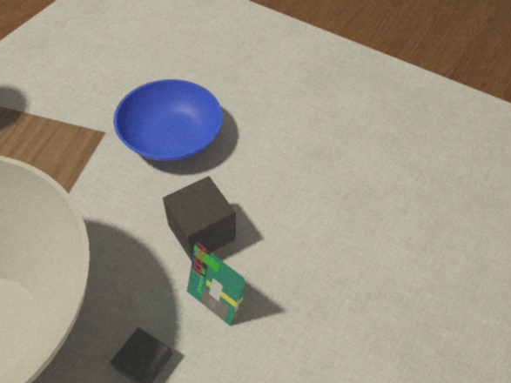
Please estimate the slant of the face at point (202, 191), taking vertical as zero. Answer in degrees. 90°
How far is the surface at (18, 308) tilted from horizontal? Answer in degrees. 0°
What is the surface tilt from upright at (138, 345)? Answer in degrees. 90°
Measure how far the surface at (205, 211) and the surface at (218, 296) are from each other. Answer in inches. 3 inches
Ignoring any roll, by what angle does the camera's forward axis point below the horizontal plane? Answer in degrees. 54°
